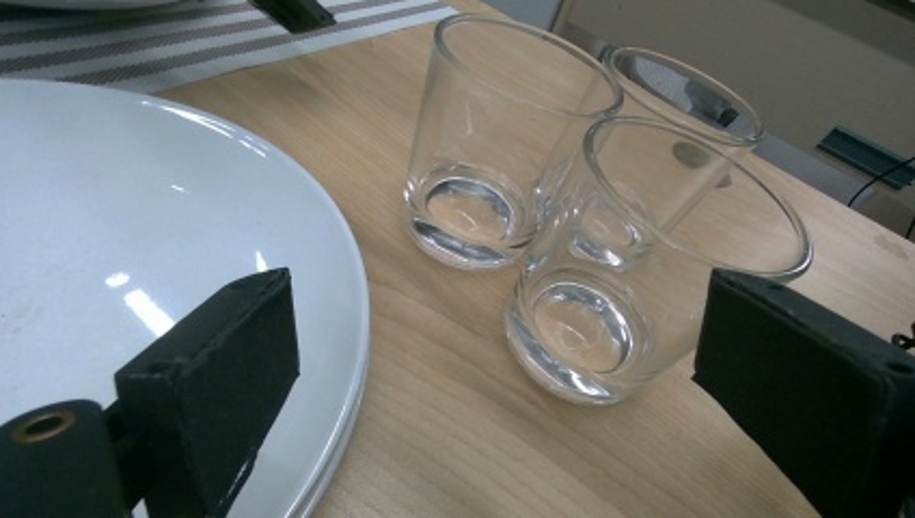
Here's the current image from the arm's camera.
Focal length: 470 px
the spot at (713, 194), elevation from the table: 3 inches.
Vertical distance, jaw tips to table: 3 inches.
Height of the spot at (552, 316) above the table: 1 inch.
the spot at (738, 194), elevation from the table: 3 inches.
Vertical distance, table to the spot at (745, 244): 3 inches.
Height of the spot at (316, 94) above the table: 0 inches.
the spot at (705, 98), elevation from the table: 3 inches.
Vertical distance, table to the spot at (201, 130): 1 inch.
